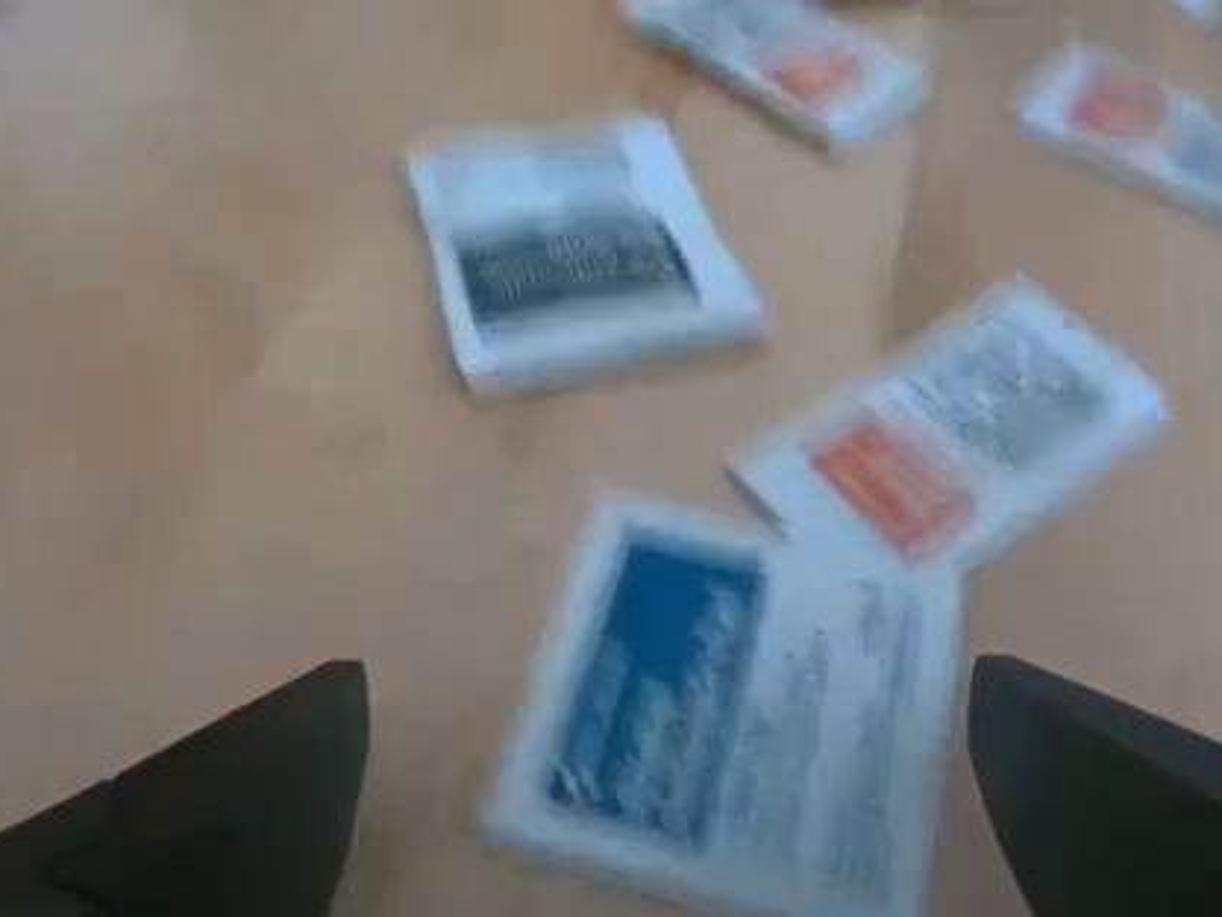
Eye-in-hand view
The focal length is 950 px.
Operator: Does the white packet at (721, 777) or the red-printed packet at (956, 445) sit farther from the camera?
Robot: the red-printed packet
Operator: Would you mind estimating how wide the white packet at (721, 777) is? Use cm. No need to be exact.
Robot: 5 cm
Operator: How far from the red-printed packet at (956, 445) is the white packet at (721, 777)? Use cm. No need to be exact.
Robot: 6 cm
